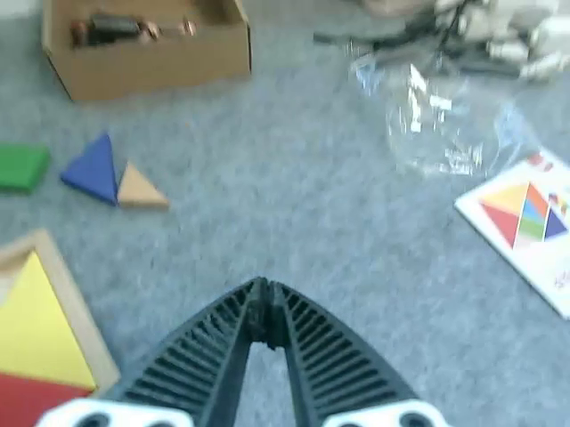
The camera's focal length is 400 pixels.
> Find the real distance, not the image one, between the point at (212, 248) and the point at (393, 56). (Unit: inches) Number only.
9.6
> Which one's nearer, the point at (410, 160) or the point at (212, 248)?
point at (212, 248)
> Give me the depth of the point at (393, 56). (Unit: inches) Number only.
14.5
